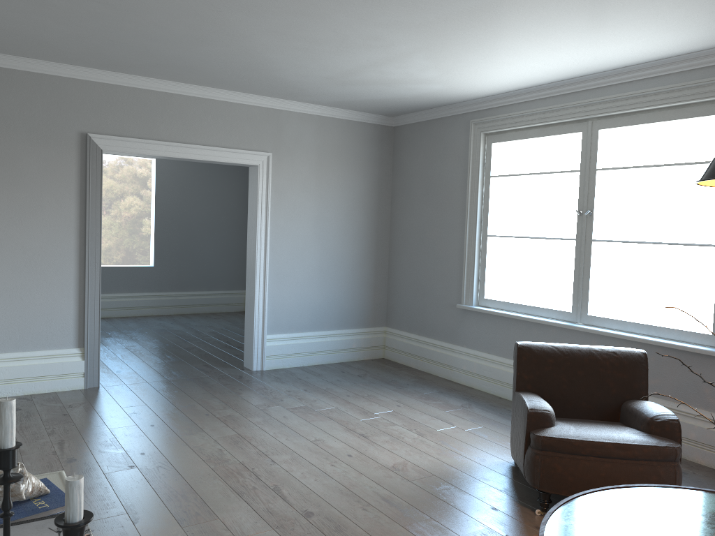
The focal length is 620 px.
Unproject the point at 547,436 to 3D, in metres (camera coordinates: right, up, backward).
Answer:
(1.00, -0.90, -3.24)

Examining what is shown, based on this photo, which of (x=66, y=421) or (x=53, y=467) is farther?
(x=66, y=421)

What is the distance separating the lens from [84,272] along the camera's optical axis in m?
5.35

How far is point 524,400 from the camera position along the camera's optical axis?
351 centimetres

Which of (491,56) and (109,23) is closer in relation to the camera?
(109,23)

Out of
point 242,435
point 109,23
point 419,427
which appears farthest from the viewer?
point 419,427

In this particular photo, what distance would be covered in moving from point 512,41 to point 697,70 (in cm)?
130

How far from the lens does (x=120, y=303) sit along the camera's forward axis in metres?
9.37

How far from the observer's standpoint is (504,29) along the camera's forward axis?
3.81 meters

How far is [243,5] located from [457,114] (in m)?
3.08

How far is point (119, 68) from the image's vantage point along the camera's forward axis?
5.18 m

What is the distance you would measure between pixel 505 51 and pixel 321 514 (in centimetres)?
320

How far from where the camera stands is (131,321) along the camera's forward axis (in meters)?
9.02

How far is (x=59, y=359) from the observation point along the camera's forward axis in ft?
17.3

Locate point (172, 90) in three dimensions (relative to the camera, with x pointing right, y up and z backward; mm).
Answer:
(-1685, 1578, -5627)

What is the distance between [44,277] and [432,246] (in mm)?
3657

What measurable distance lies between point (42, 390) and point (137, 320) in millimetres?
3960

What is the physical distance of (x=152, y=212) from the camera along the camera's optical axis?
9.70m

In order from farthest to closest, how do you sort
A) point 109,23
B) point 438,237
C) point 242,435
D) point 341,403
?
point 438,237 → point 341,403 → point 242,435 → point 109,23

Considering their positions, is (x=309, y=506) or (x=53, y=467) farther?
(x=53, y=467)

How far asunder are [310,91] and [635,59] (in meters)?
2.78

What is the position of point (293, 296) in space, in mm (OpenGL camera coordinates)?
(-669, -338, -6484)

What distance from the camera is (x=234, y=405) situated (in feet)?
16.6
